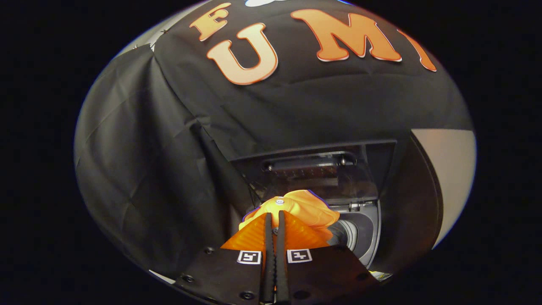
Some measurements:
Q: Need depth of the spot at pixel <351, 116> from the camera. (in inches) A rough figure will do.
A: About 21 inches.
Q: Tell me if the drum at <349, 233> is nearer to the camera than 20 inches.
A: Yes.
Q: Depth of the spot at pixel <364, 223> from the viewer (inches)? A rough figure will do.
A: It's 12 inches away.
Q: When you look at this picture and think about how far things are from the camera, which would you say is nearer, the spot at pixel <199, 184> or the spot at pixel <366, 97>?
A: Looks like the spot at pixel <366, 97>.
Q: Is the spot at pixel <379, 114> or is the spot at pixel <193, 192> the farther one from the camera?
A: The spot at pixel <193, 192>.
Q: How far from the camera would you say the spot at pixel <175, 228> is (inches)? A rough figure will do.
A: Its depth is about 18 inches.
Q: The drum at <349, 233> to the spot at pixel <366, 97>, how far (inches)? A rough figure will do.
A: I'd say 23 inches.
